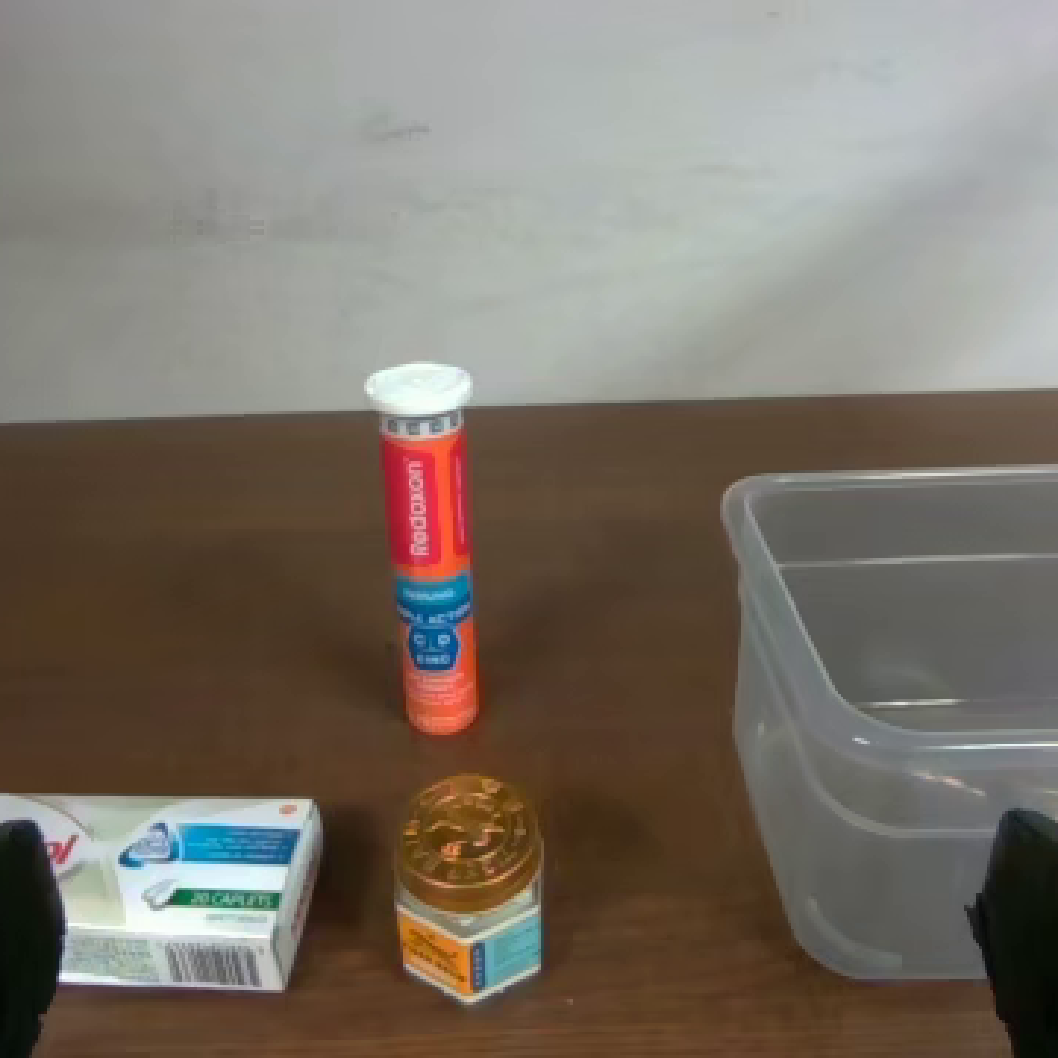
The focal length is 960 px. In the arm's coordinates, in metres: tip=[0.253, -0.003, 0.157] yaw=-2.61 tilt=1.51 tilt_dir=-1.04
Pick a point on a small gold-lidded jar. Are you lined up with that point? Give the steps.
Small gold-lidded jar: at (471, 880)
Where the gripper would land if lowered straight down: below the picture
Error right in the picture ~ -0.015 m
Error up in the picture ~ 0.098 m
Picture right, in the arm's axes = (cos(yaw), sin(yaw)) = (cos(-2.61), sin(-2.61)) = (-0.862, -0.507)
Picture up, in the arm's axes = (-sin(yaw), cos(yaw)) = (0.507, -0.862)
Move = error right * picture right + error up * picture up = -0.015 * (-0.862, -0.507) + 0.098 * (0.507, -0.862) = (0.063, -0.077) m
New position = tip + move = (0.253, -0.003) + (0.063, -0.077) = (0.316, -0.080) m
Length of the move = sqrt(0.063**2 + (-0.077)**2) = 0.099 m
Lined up (within 0.02 m)? 0.099 >= 0.02, so no
